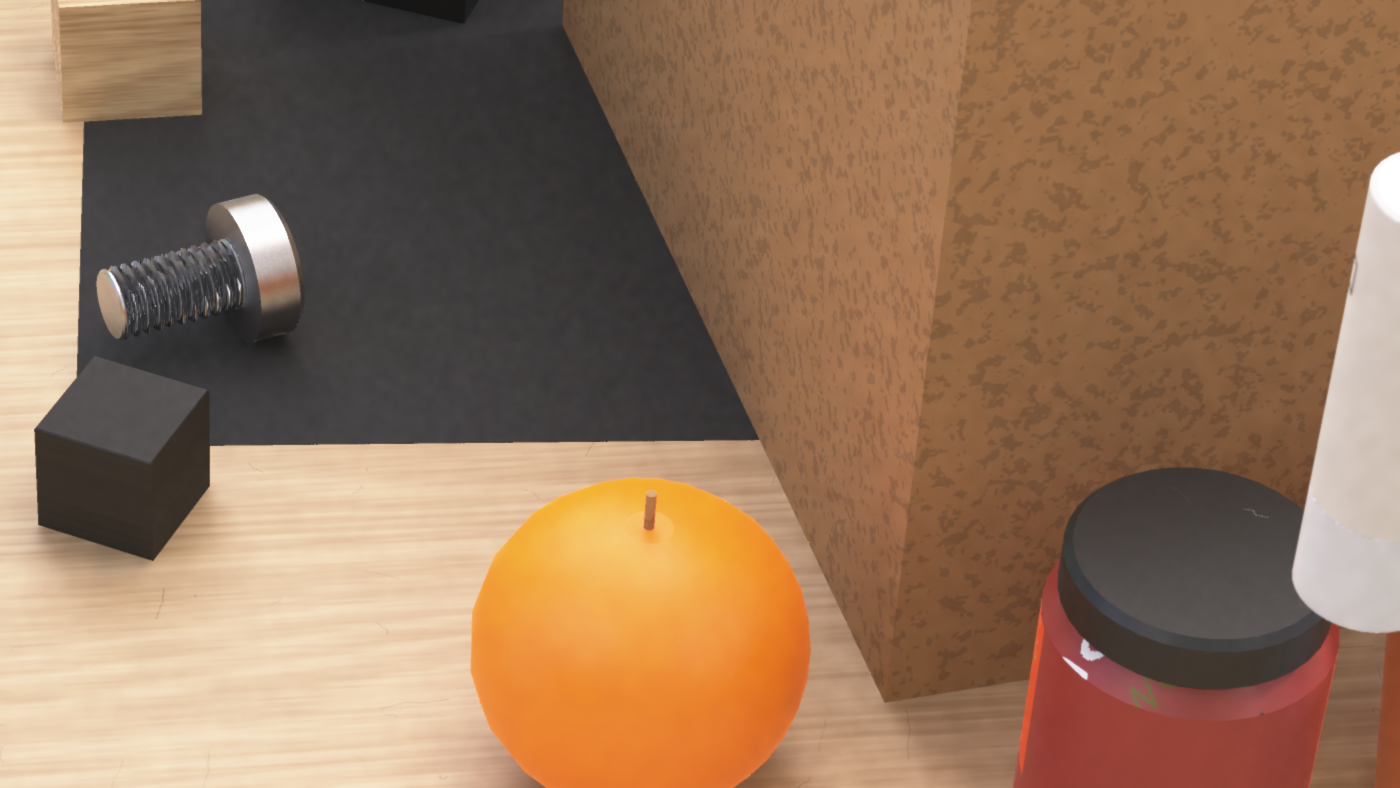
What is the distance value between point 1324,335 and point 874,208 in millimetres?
112

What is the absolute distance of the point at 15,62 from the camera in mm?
1256

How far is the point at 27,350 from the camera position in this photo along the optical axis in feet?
3.786

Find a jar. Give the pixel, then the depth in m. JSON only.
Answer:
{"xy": [1177, 642], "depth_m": 0.947}

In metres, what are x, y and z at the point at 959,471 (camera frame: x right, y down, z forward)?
(0.061, 0.018, 1.026)

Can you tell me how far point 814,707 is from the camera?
3.497 feet

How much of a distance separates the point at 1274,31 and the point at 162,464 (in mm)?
301

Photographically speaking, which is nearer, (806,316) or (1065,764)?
(1065,764)

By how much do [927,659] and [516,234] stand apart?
8.25 inches

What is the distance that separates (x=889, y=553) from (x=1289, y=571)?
118 millimetres

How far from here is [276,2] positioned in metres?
1.288

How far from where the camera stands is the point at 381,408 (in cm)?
114.4

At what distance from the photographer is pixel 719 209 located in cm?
115.1

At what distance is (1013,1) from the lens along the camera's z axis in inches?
37.05

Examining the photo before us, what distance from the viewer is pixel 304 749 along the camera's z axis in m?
1.043

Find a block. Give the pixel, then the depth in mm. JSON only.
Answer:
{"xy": [122, 457], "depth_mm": 1074}

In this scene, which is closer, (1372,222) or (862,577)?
(1372,222)

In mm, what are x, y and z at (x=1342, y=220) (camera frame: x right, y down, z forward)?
(150, -40, 1011)

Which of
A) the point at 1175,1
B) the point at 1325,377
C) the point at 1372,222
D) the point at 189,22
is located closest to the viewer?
the point at 1372,222
